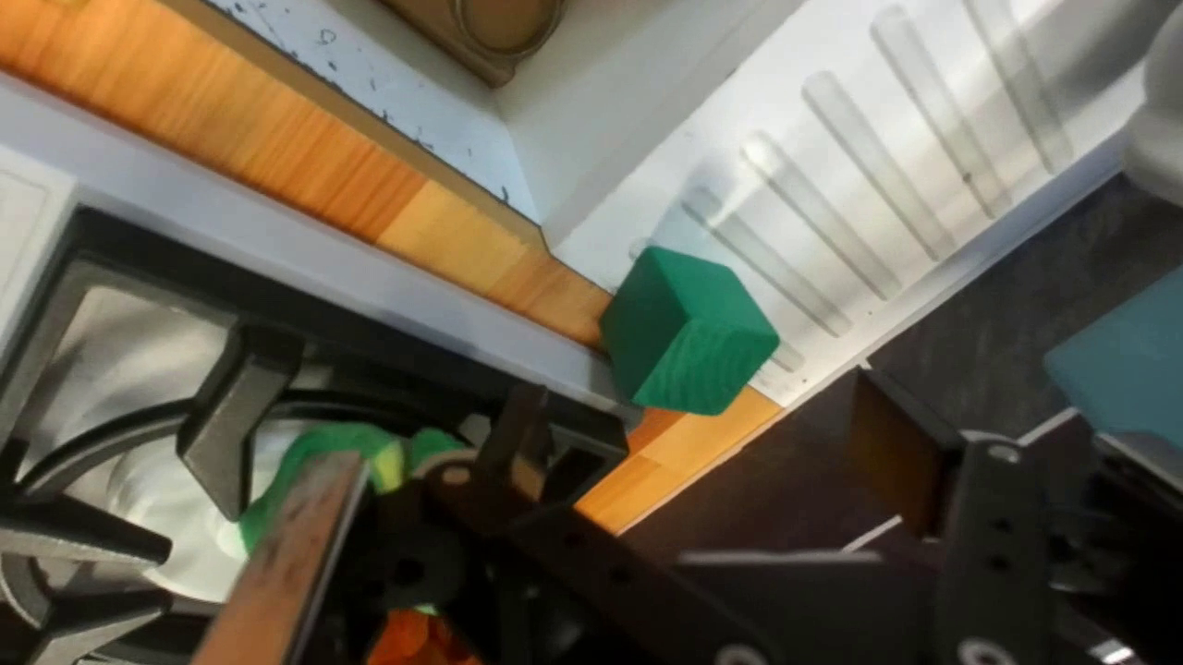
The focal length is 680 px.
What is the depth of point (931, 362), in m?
0.204
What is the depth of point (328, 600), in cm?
8.7
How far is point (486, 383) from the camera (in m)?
0.158
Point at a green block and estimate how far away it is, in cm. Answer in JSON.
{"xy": [688, 333], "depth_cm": 15.2}
